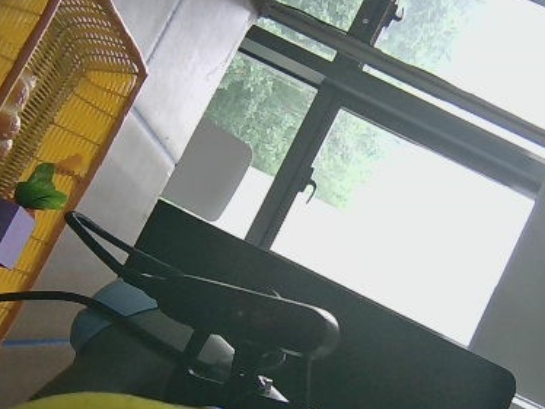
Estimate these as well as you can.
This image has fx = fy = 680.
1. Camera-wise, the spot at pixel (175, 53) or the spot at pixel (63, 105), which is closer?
The spot at pixel (63, 105).
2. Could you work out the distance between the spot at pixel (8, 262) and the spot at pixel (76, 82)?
~241 mm.
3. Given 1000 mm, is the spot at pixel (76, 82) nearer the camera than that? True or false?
True.
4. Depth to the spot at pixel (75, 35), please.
~788 mm.
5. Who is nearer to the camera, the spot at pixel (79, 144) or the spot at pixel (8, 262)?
The spot at pixel (8, 262).
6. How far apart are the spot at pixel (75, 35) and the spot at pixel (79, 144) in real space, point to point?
~137 mm.
